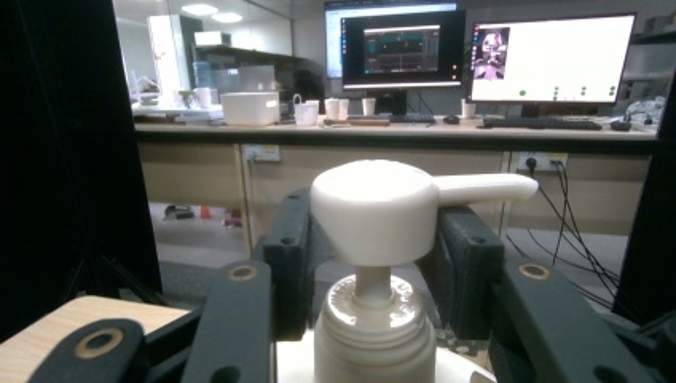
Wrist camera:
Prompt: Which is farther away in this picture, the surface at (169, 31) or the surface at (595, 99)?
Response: The surface at (169, 31)

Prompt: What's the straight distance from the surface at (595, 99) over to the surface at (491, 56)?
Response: About 0.46 metres

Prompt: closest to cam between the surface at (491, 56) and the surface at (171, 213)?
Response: The surface at (491, 56)

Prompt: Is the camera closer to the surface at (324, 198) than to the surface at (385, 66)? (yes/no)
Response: Yes

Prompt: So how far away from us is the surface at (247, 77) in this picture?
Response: About 4.49 metres

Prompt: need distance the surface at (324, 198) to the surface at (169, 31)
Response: About 4.40 metres

